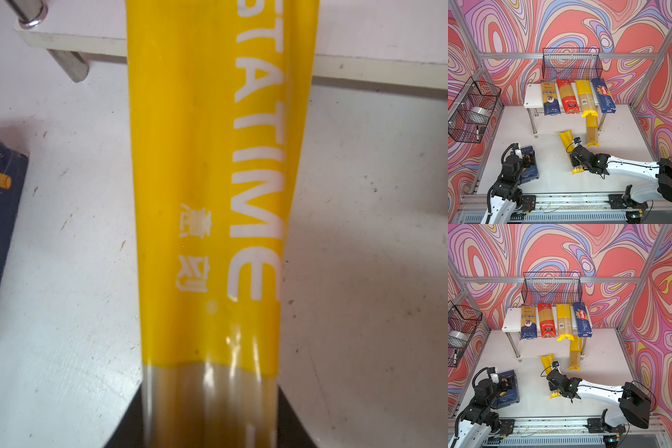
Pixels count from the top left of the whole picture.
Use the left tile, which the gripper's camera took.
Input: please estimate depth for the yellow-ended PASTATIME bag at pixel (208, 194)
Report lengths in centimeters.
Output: 8.1 centimeters
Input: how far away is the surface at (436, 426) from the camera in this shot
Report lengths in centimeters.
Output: 16.2 centimeters
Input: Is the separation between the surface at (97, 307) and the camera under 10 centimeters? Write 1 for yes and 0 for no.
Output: 0
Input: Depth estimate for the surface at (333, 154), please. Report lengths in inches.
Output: 8.4 inches
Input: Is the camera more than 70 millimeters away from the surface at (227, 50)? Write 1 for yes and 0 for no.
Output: 1
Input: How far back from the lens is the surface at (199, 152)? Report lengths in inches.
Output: 3.3 inches
